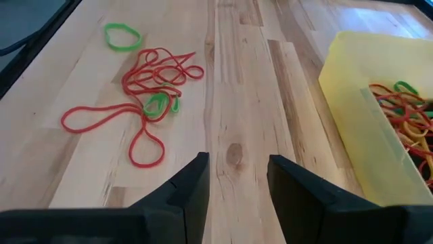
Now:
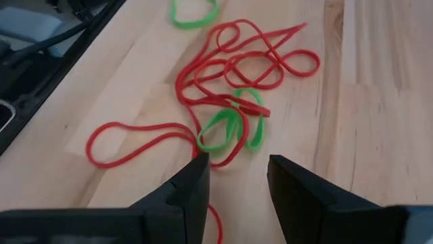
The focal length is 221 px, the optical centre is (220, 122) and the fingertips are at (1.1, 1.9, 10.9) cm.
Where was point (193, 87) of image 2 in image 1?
[133, 85]
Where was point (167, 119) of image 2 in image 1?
[120, 102]
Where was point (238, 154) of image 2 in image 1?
[166, 114]
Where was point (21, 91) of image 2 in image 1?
out of view
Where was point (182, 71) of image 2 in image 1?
[124, 76]
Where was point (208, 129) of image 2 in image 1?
[147, 105]
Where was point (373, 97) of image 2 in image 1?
[229, 88]
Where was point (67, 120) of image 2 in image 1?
[34, 109]
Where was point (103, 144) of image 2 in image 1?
[74, 119]
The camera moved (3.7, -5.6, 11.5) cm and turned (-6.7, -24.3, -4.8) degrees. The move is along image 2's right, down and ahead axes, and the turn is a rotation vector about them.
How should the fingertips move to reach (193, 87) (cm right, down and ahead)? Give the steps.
Match in image 1: (133, 85)
Lens distortion: small
With the camera's turn undone = (133, 85) rotated by (6.7, 24.3, 4.8) degrees = (234, 58)
Disparity in x = 234 - 193 = 41 px
Pixels from centre = 234 - 220 = 14 px
Depth = (focal length × move right - pixels from centre × move ahead) / disparity = (221 × 3.7 - 14 × 11.5) / 41 = (817.7 - 161) / 41 = 656.7 / 41 = 16.0 cm
Right of the camera = (x - centre x) × depth / focal length = (193 - 220) × 16.0 / 221 = -2.0 cm
Down from the camera = (y - centre y) × depth / focal length = (87 - 122) × 16.0 / 221 = -2.5 cm
From the fingertips = (right, down, depth) - fingertips = (-2.0, -2.5, 16.0) - (1.1, 1.9, 10.9) = (-3.1, -4.4, 5.1) cm
Is that point where the fingertips would close? no
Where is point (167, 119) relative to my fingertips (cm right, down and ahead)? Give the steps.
Match in image 1: (120, 102)
Lens distortion: small
With the camera's turn undone = (120, 102) rotated by (6.7, 24.3, 4.8) degrees = (222, 74)
Disparity in x = 222 - 167 = 55 px
Pixels from centre = 222 - 220 = 2 px
Depth = (focal length × move right - pixels from centre × move ahead) / disparity = (221 × 3.7 - 2 × 11.5) / 55 = (817.7 - 23) / 55 = 794.7 / 55 = 14.4 cm
Right of the camera = (x - centre x) × depth / focal length = (167 - 220) × 14.4 / 221 = -3.5 cm
Down from the camera = (y - centre y) × depth / focal length = (119 - 122) × 14.4 / 221 = -0.2 cm
From the fingertips = (right, down, depth) - fingertips = (-3.5, -0.2, 14.4) - (1.1, 1.9, 10.9) = (-4.6, -2.1, 3.5) cm
Is that point where the fingertips would close? no
